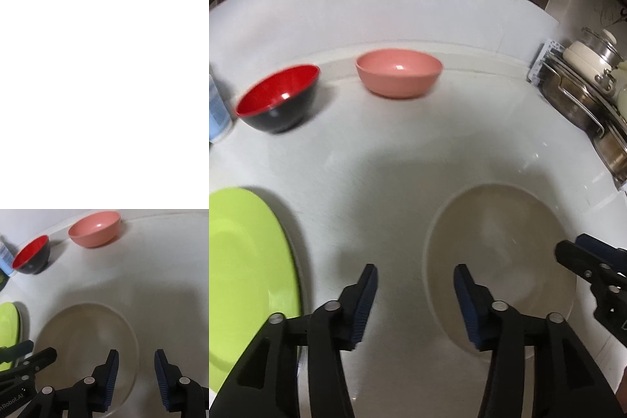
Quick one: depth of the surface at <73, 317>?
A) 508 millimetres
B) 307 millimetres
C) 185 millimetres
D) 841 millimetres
C)
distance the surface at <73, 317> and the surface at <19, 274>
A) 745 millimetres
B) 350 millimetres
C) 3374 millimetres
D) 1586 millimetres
B)
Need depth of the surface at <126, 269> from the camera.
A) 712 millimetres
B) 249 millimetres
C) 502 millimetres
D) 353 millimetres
B)
